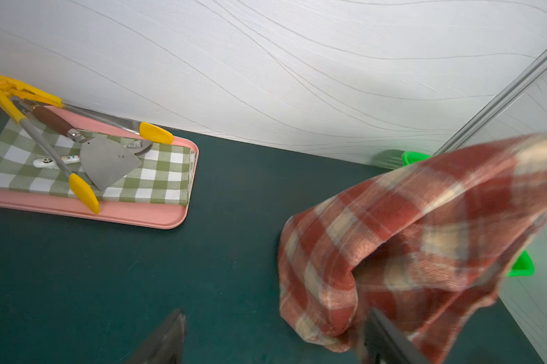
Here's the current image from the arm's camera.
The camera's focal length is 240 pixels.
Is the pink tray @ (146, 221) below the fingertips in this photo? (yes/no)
No.
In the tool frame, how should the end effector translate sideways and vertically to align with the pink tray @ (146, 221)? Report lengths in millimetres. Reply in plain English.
Aligning the claw with the pink tray @ (146, 221) in the end effector's frame takes 223 millimetres left and 133 millimetres down.
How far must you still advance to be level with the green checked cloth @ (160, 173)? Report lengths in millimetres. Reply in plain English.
The approach-axis offset between the TCP and the green checked cloth @ (160, 173) is 365 millimetres.
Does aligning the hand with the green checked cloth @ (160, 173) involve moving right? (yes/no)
no
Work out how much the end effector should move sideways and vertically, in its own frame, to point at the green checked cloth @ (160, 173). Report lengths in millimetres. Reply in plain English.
To line the gripper up with the green checked cloth @ (160, 173) in its own frame, it should move 225 millimetres left and 87 millimetres down.
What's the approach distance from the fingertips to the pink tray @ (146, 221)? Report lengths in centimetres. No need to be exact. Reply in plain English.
The axial distance from the jaws to the pink tray @ (146, 221) is 28 centimetres.
